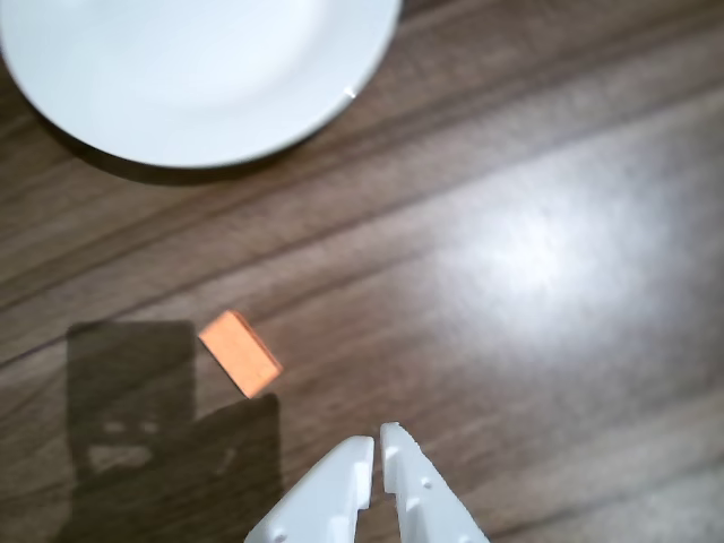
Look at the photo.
**If the image is split into two equal columns numbered 0 and 1 from the left, which holds the orange lego block at (230, 338), column 0 or column 1? Format: JSON**
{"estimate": "column 0"}

**A person stands in front of the camera, facing it. Which of their hands, left or right, is nearer to the white plate at (192, 84)? Format: JSON**
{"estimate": "right"}

